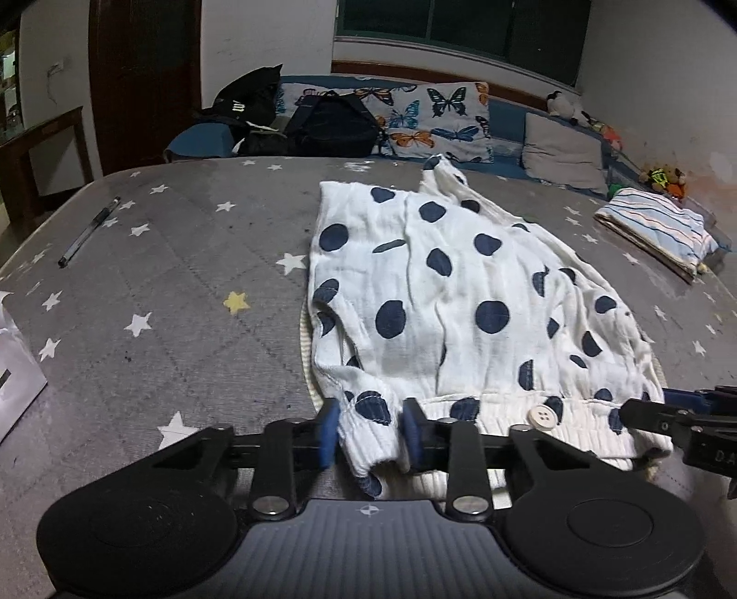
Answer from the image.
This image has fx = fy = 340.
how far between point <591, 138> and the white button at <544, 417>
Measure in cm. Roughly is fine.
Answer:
230 centimetres
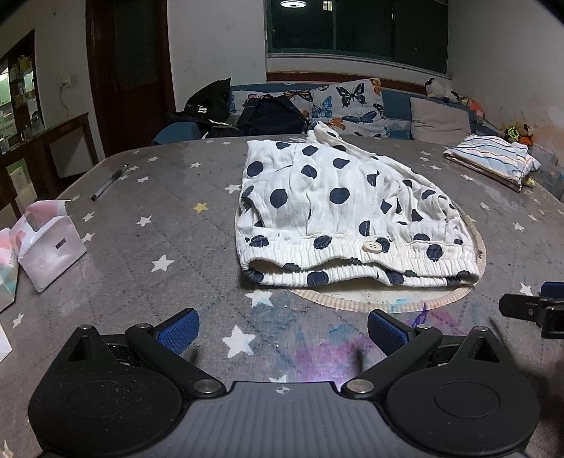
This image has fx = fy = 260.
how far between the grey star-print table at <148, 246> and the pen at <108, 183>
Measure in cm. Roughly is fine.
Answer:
27 centimetres
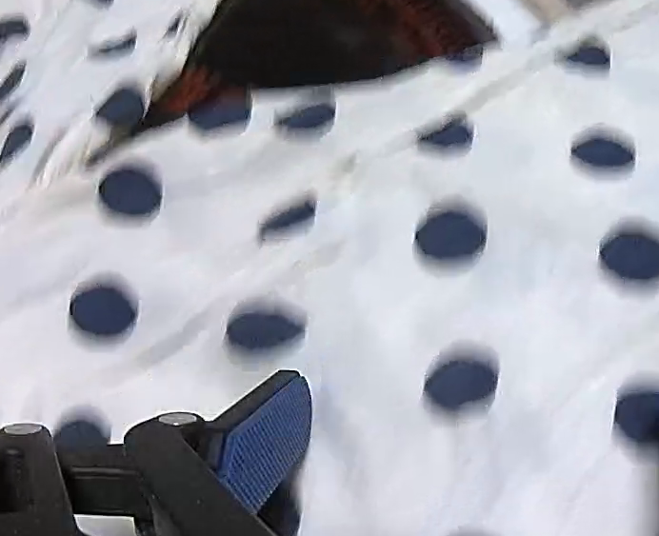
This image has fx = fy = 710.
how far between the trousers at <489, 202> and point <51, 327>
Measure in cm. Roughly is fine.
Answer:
13 centimetres
